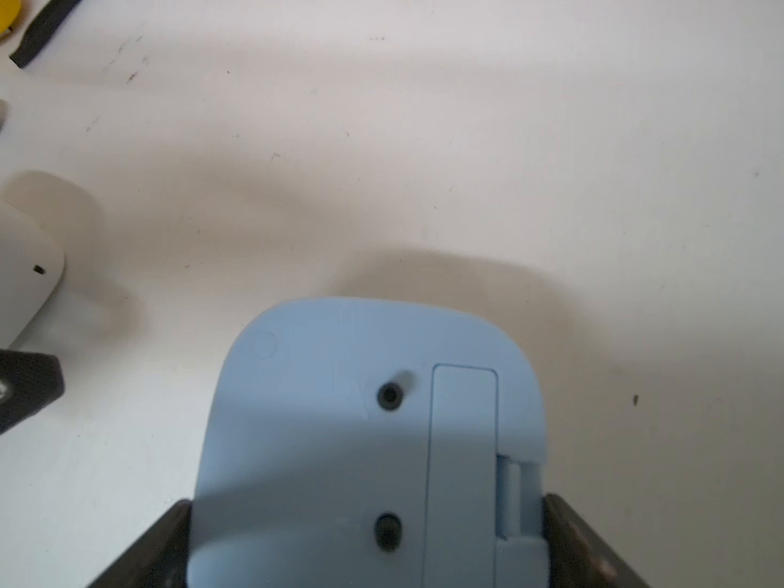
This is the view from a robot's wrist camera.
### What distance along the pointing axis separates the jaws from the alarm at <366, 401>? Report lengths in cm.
0.6

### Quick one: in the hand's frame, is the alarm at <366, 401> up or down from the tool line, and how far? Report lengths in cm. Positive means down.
-3.2

